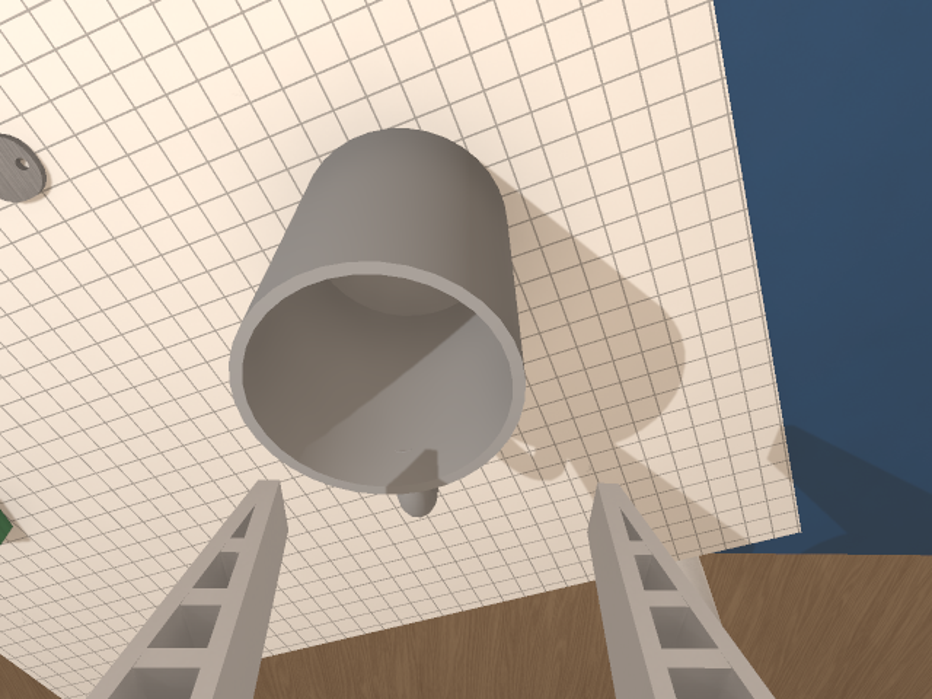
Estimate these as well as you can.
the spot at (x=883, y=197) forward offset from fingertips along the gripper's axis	4 in
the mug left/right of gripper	left
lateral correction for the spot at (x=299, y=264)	1 in to the left
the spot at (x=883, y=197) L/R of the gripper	right
